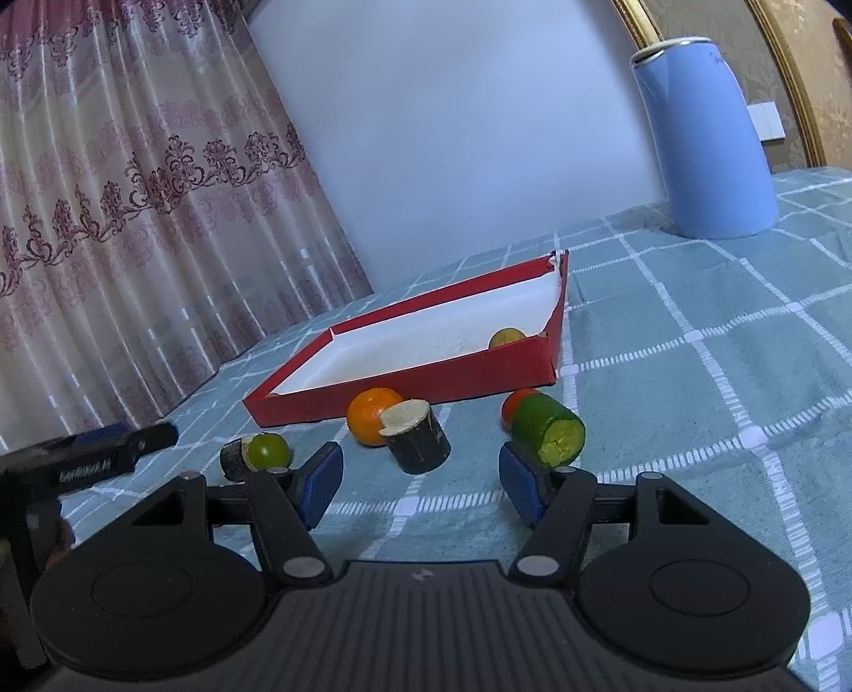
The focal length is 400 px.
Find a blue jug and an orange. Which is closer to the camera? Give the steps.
Blue jug: pixel (714, 169), depth: about 30.1 cm
Orange: pixel (362, 414), depth: about 26.7 cm
Comparison: 26.7 < 30.1
Closer to the camera: orange
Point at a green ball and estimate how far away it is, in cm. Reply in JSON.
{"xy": [267, 450], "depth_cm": 28.9}
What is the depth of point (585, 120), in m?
0.87
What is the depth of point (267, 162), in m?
1.29
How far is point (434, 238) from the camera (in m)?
1.32
